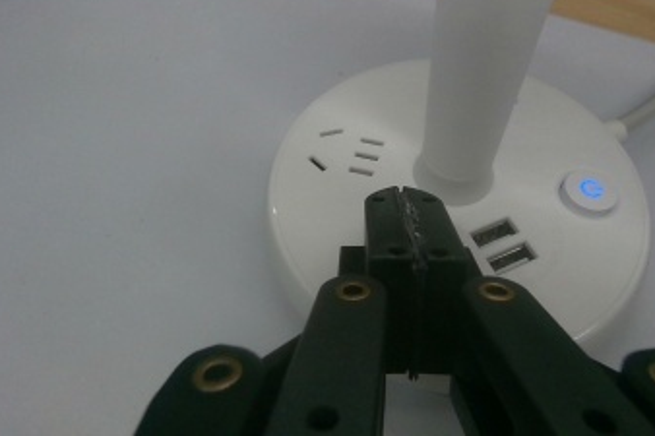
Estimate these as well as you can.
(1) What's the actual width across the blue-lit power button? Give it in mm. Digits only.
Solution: 16
